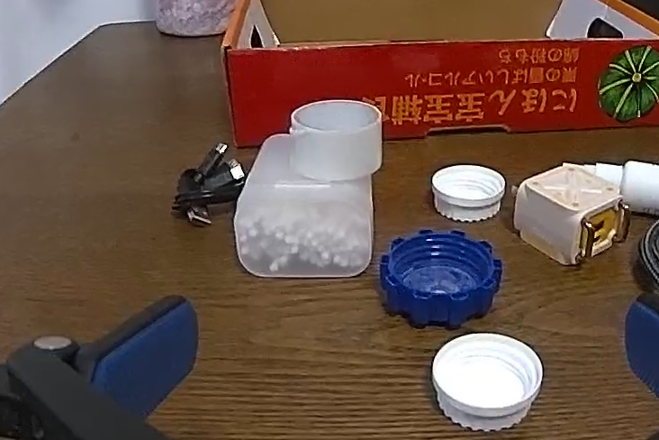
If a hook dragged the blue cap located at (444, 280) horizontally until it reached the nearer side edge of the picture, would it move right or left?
right
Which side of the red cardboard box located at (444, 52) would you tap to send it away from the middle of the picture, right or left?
left
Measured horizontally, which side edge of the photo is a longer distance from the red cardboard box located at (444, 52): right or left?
left
